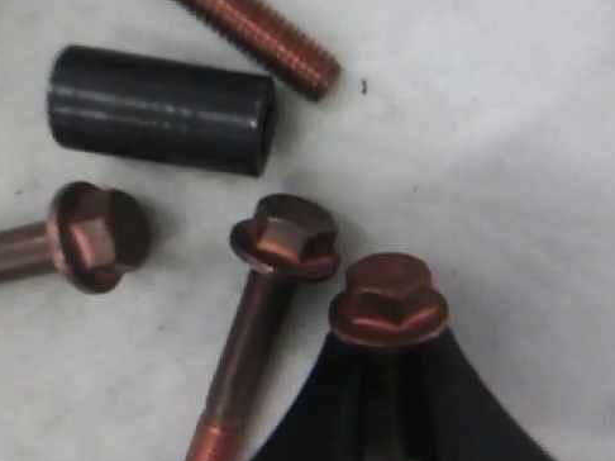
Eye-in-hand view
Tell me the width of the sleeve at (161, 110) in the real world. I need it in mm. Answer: Best guess: 17 mm.
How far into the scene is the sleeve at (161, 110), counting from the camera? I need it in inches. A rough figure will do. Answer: Around 4 in.
